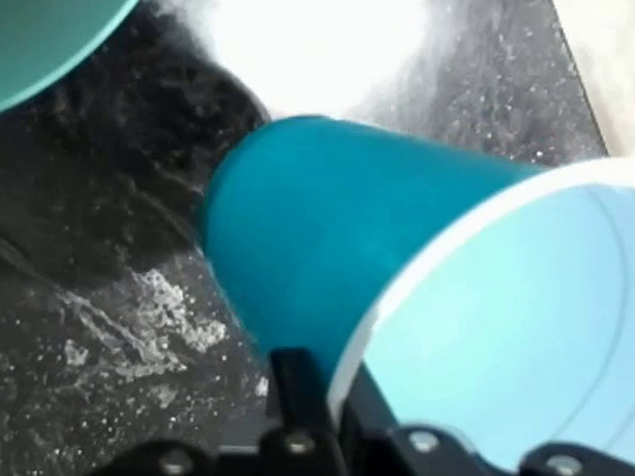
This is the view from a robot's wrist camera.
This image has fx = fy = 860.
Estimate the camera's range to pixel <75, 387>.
Approximately 0.308 metres.
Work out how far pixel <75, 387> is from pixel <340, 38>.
Approximately 0.156 metres.
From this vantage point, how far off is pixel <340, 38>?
Approximately 0.307 metres.
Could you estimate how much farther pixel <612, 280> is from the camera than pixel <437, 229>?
Approximately 0.064 metres.
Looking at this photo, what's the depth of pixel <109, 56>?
Approximately 0.278 metres.
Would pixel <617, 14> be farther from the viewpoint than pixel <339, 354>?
Yes.
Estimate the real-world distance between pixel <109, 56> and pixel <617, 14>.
Approximately 0.220 metres.
